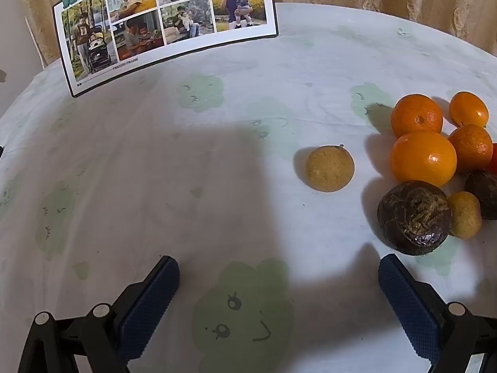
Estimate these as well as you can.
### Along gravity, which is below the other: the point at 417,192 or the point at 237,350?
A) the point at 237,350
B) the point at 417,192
A) the point at 237,350

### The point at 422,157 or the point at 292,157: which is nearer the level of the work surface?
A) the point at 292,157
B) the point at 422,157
A) the point at 292,157

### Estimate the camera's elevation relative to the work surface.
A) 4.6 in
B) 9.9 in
A) 4.6 in

